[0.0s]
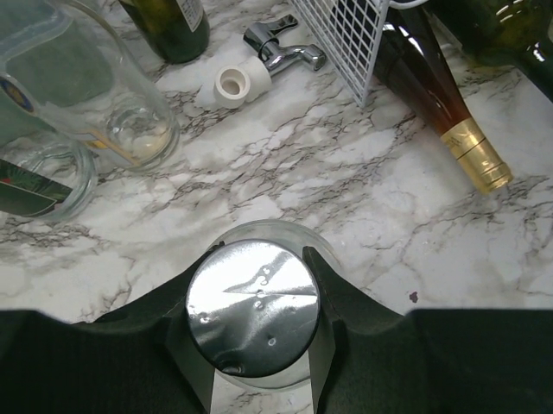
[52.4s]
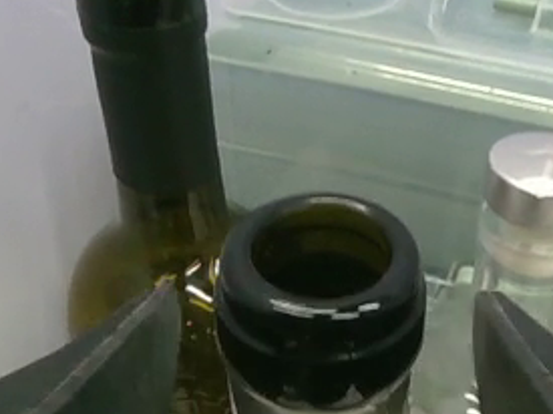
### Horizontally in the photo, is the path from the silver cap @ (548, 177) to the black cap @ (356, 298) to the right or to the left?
left

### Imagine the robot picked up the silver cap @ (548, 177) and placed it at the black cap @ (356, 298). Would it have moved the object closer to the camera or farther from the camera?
closer

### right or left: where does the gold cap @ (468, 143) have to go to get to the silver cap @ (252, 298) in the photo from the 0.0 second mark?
left

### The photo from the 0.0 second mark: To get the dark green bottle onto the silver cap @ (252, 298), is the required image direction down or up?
down

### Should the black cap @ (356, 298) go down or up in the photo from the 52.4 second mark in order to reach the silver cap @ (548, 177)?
up

